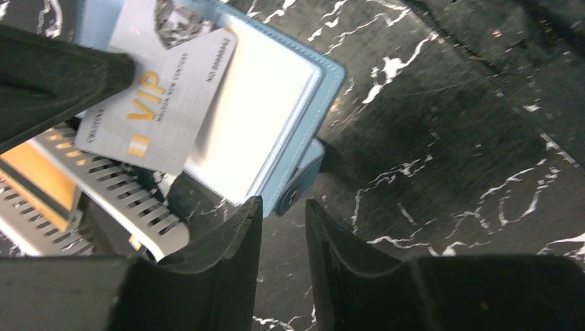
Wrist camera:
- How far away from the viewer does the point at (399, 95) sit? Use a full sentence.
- From where the picture was taken, the point at (399, 95) is about 0.151 m away.
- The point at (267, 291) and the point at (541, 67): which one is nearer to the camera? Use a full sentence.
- Between the point at (541, 67) and the point at (267, 291), the nearer to the camera turns out to be the point at (541, 67).
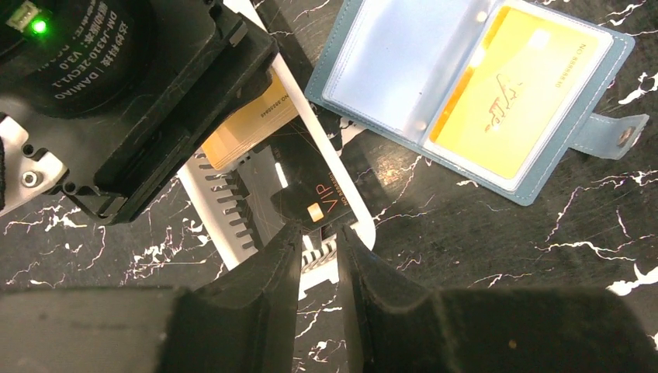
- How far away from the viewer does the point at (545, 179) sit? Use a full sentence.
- From where the picture was taken, the point at (545, 179) is about 0.192 m away.
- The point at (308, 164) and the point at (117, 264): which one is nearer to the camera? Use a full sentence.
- Between the point at (117, 264) and the point at (308, 164), the nearer to the camera turns out to be the point at (308, 164).
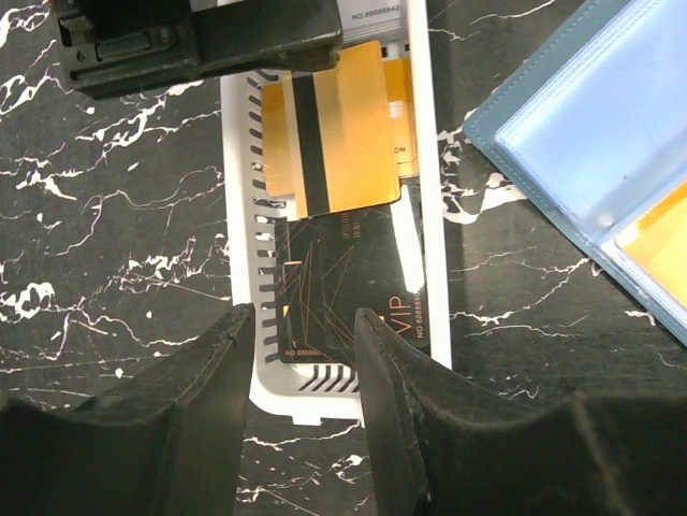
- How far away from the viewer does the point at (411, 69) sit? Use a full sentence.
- From where the picture was taken, the point at (411, 69) is about 0.217 m away.
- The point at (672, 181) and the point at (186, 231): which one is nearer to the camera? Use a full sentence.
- Between the point at (186, 231) and the point at (672, 181), the nearer to the camera turns out to be the point at (672, 181).
